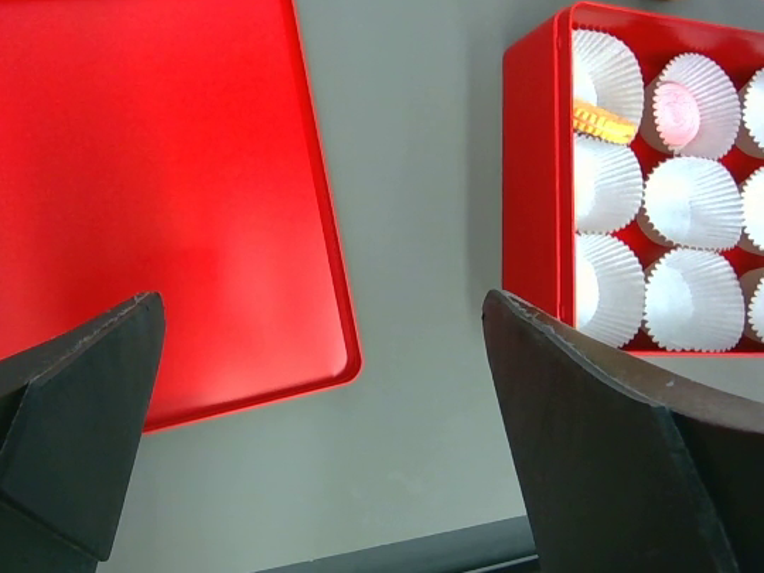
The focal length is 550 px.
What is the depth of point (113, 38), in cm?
30.5
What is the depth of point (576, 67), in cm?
34.8
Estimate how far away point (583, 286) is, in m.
0.34
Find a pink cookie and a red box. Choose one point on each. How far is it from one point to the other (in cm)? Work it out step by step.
Pink cookie: at (676, 116), depth ≈ 35.9 cm
Red box: at (539, 208), depth ≈ 32.0 cm
Offset in the image plane ≈ 12.4 cm
Depth offset = 35.9 − 32.0 = 3.9 cm
Distance = √(offset in the image plane² + depth offset²) = √(12.4² + 3.9²) = 13.0 cm
